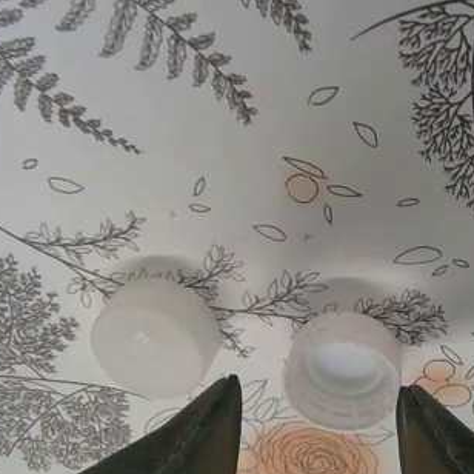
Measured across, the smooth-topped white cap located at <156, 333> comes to 31 millimeters.
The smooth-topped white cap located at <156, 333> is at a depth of 154 millimeters.
